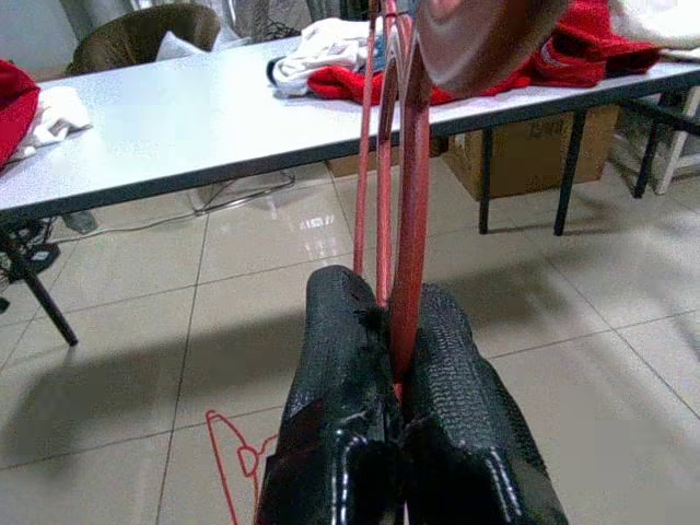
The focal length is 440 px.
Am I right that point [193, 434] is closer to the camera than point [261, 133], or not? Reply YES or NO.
NO.

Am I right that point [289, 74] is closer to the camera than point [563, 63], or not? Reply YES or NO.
NO.

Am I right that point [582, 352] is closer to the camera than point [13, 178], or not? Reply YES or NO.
NO.

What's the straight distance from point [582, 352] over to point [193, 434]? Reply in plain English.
approx 968 mm

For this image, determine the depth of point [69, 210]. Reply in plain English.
Estimated at 442 mm.

